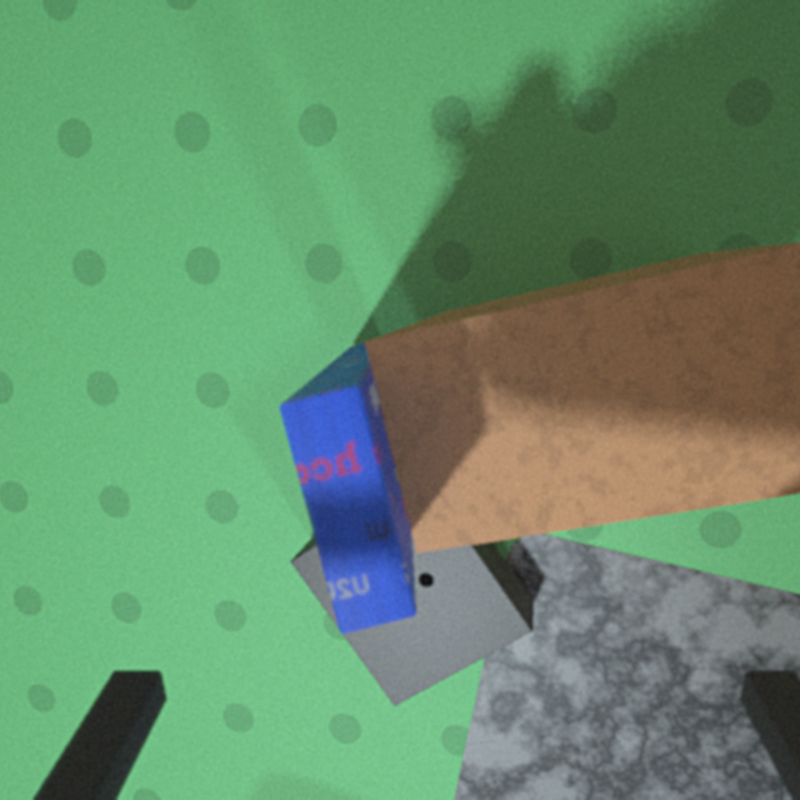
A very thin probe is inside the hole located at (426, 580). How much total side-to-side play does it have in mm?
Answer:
7 millimeters
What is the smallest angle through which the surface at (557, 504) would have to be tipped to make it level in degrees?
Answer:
0°
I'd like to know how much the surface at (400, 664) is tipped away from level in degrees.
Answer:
0°
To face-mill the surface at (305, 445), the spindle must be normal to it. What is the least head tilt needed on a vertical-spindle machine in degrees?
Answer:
13°
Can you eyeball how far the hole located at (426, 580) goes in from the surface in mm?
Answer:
11 millimeters
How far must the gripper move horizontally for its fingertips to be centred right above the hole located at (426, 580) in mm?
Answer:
54 millimeters
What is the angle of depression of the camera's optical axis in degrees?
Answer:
73°
